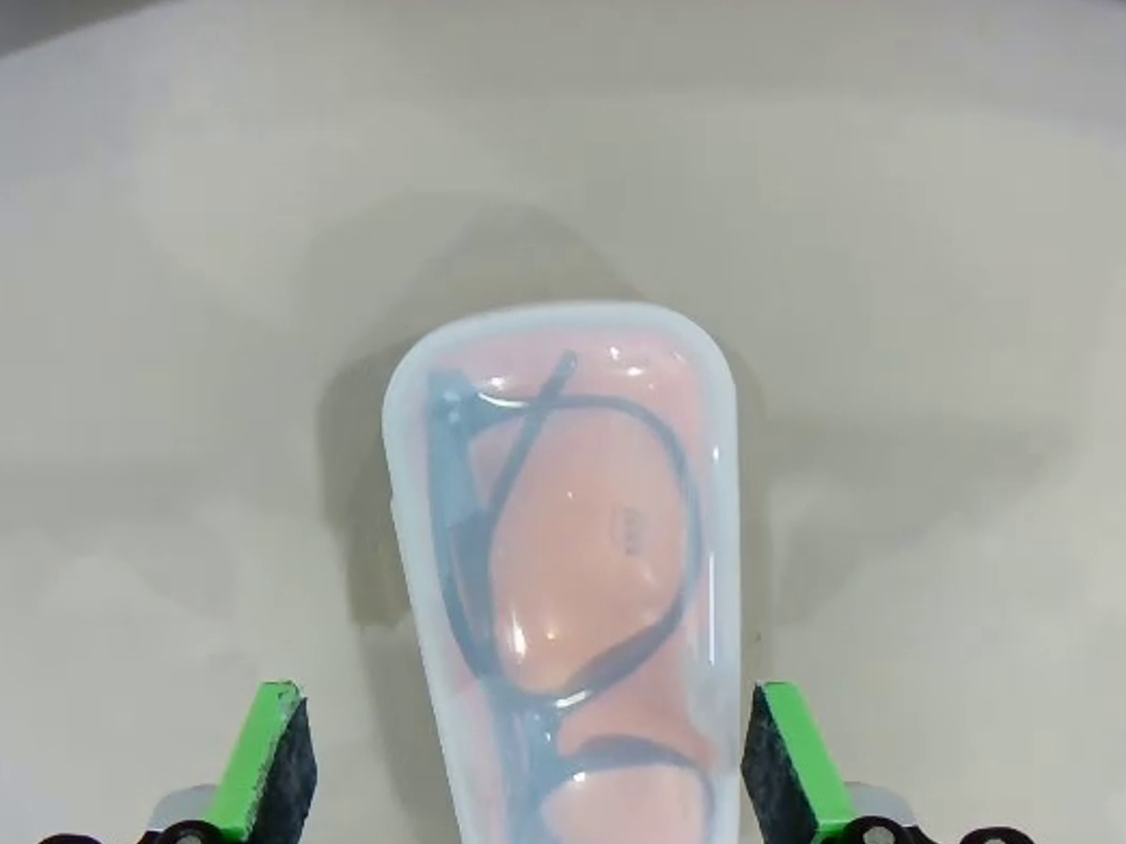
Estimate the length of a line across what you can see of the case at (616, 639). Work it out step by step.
True size ≈ 6.8 cm
Endpoints: (422, 646), (739, 635)
Size in pixels = √((739 - 422)² + (646 - 635)²) = 317 px
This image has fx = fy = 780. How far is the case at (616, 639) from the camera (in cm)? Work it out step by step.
Depth = focal length · true size / size in pixels = 780 · 6.8 / 317 = 16.7 cm
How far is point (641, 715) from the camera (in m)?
0.167
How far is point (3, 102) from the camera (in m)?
0.122
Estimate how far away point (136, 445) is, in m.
0.151
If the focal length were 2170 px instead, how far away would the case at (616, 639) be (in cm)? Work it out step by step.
Depth = focal length · true size / size in pixels = 2170 · 6.8 / 317 = 46.5 cm
